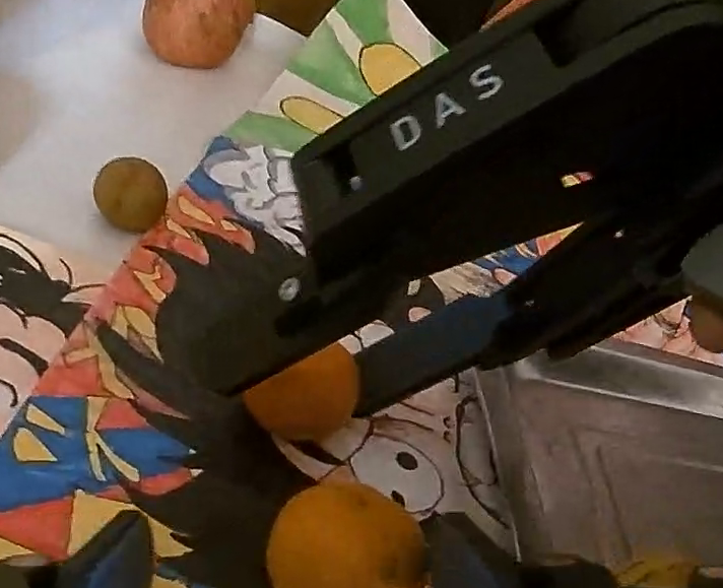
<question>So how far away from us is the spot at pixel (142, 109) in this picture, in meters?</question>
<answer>0.360 m</answer>
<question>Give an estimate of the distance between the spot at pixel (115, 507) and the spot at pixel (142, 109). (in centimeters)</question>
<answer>24.6 cm</answer>
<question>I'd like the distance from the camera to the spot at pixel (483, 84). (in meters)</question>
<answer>0.113 m</answer>
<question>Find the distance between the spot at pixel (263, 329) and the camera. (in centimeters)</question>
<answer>16.4 cm</answer>
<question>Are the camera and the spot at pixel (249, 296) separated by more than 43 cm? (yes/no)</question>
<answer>no</answer>
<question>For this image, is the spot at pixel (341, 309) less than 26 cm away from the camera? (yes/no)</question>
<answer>yes</answer>
